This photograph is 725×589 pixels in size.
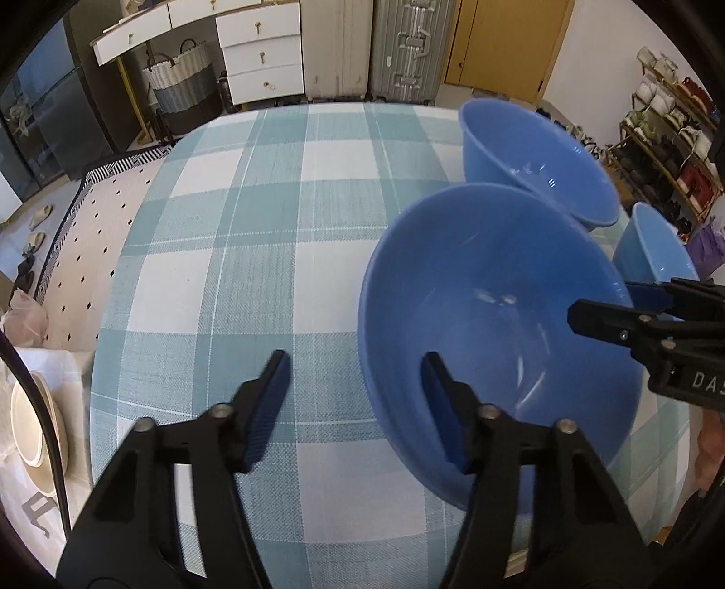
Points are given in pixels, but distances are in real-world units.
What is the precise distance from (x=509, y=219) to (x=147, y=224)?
36.0 centimetres

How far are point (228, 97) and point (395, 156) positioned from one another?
154.1 cm

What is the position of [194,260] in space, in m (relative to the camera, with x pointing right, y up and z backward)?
(-0.155, 0.024, -0.232)

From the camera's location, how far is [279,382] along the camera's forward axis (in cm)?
9.9

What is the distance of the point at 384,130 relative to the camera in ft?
1.13

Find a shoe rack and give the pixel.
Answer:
(670,131)

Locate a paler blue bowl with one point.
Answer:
(651, 254)

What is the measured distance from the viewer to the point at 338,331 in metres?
0.21

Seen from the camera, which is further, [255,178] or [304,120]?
[304,120]

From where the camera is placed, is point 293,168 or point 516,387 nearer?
point 516,387

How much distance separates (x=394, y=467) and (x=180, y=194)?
35.5cm

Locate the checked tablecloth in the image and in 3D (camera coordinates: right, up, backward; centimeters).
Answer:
(254, 272), at (-8.9, 1.1, -22.9)

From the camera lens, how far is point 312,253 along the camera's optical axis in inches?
9.48

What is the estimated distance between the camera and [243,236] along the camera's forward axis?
24.7cm

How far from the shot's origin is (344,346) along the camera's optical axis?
0.20m

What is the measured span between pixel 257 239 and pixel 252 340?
0.319 ft

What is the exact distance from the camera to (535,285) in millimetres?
188

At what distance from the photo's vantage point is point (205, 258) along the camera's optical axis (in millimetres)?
234

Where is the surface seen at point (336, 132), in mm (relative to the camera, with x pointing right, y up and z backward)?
(-28, 207, -337)

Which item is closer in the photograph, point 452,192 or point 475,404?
point 475,404
